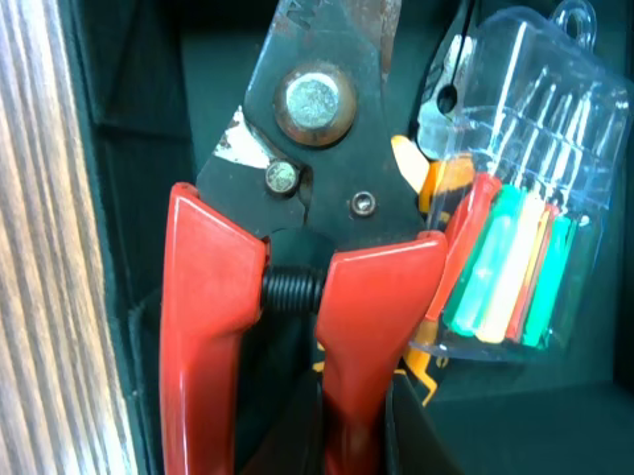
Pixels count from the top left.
Question: Of the point at [87, 329] and the point at [613, 446], is the latter farther from the camera?
Answer: No.

Question: Given the point at [424, 371] and the point at [256, 235], return the one farther from the camera.
Answer: The point at [424, 371].

Question: Please report the distance between the lens and the point at [221, 327].
Answer: 79 millimeters.

Question: How far is the point at [528, 374] from where the picture was taken?
Answer: 182 millimeters.

